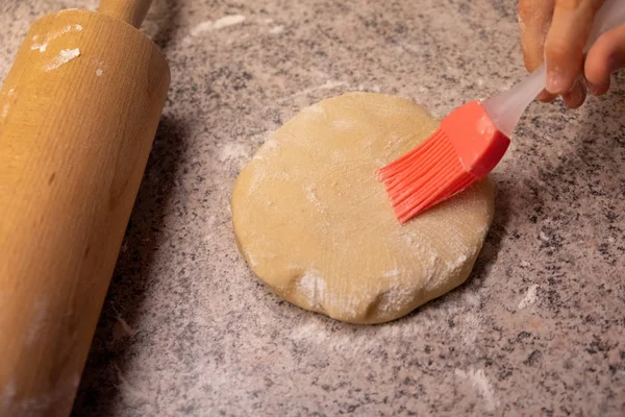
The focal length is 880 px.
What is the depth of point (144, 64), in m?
0.48
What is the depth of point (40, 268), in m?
0.41
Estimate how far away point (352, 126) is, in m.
0.48
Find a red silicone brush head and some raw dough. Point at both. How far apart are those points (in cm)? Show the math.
Red silicone brush head: at (445, 162), depth ≈ 44.3 cm
Raw dough: at (351, 214), depth ≈ 45.0 cm
Gap across the image ≈ 5.4 cm
Depth gap = 45.0 − 44.3 = 0.7 cm
Straight-line distance = √(gap across the image² + depth gap²) = √(5.4² + 0.7²) = 5.4 cm
